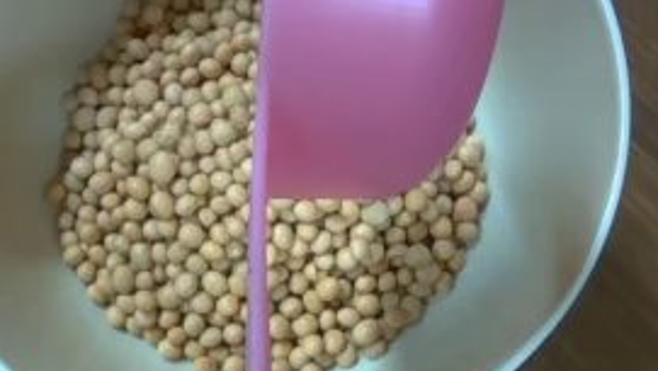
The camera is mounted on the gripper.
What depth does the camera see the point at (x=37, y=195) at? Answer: Maybe 22.7 cm.
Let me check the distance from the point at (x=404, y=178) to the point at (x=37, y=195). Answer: Best guess: 14.3 cm.
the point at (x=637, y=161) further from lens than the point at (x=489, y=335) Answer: Yep.
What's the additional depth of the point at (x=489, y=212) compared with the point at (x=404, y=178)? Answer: Approximately 11.0 cm.
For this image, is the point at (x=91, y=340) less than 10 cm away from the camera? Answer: Nope.
